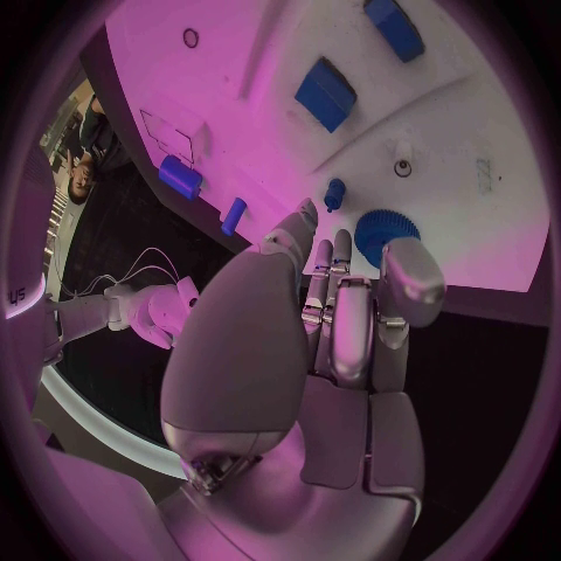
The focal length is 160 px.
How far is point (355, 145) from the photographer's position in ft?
0.25

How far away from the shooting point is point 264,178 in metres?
0.15

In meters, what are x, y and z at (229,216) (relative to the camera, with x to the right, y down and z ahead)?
(-0.061, -0.060, 0.173)

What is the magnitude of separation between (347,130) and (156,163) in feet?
0.99

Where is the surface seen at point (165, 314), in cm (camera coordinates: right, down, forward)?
(-21.8, 5.0, 24.8)

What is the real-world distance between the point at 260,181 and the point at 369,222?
0.365 ft

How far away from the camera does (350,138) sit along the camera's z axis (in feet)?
0.23

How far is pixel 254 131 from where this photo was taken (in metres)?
0.10

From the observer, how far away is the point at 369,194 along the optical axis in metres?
0.10

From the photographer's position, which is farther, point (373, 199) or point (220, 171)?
point (220, 171)

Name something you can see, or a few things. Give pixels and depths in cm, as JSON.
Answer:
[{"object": "small blue peg", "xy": [336, 193], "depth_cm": 10.4}, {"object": "blue gear", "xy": [376, 231], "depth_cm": 11.3}]

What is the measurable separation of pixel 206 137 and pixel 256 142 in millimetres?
59

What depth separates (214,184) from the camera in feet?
0.65

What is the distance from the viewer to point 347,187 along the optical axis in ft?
0.36

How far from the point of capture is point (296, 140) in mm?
88

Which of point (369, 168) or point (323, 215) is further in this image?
point (323, 215)

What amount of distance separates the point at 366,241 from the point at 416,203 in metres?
0.05
